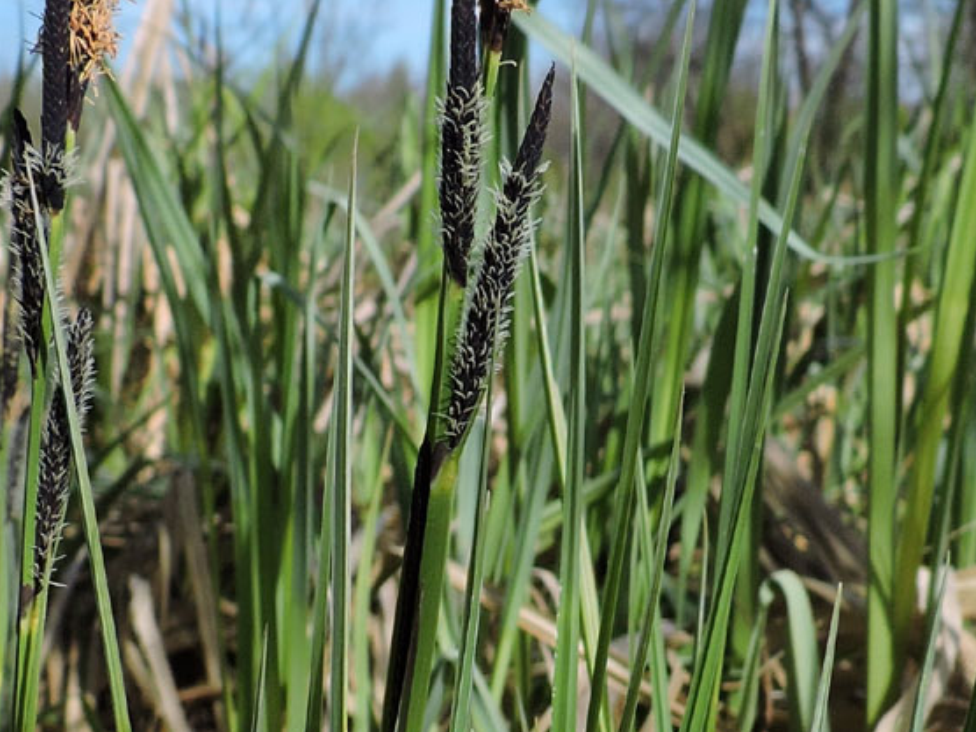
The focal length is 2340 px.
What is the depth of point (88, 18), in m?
0.148
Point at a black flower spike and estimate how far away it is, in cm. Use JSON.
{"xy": [495, 281], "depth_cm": 13.9}
